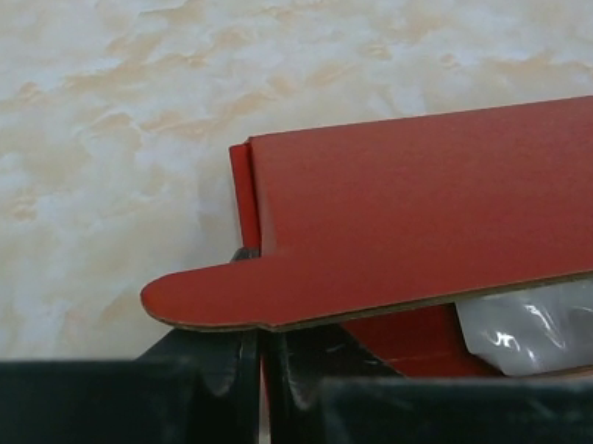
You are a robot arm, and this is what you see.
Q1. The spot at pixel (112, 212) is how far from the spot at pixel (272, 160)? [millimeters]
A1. 62 mm

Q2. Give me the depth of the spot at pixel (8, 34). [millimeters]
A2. 215 mm

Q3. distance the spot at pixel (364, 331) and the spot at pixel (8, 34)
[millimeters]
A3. 176 mm

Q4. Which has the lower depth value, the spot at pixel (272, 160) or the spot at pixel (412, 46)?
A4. The spot at pixel (272, 160)

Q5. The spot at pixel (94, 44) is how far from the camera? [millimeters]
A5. 218 mm

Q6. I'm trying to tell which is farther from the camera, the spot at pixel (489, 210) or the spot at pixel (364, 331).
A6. The spot at pixel (364, 331)

